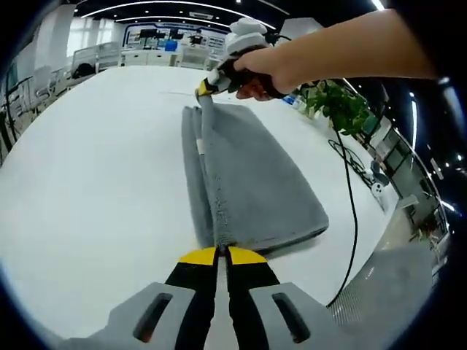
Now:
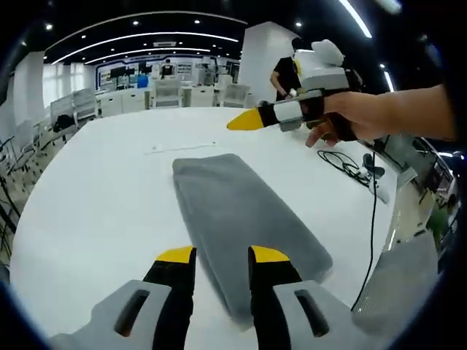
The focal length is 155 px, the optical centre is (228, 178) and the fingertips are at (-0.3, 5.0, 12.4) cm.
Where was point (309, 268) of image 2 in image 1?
[303, 221]
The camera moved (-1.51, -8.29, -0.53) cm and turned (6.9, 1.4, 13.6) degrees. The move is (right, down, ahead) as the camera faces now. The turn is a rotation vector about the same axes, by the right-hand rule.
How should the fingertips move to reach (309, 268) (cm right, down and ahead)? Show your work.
Match in image 1: (303, 221)
Lens distortion: too large to triangulate
Estimated depth ≈ 18.2 cm
Right of the camera ≈ 12.2 cm
Down from the camera ≈ 13.6 cm
From the fingertips = (right, down, depth) − fingertips = (12.2, 13.6, 18.2) − (-0.3, 5.0, 12.4) = (12.5, 8.6, 5.8) cm
Between the fingers? no
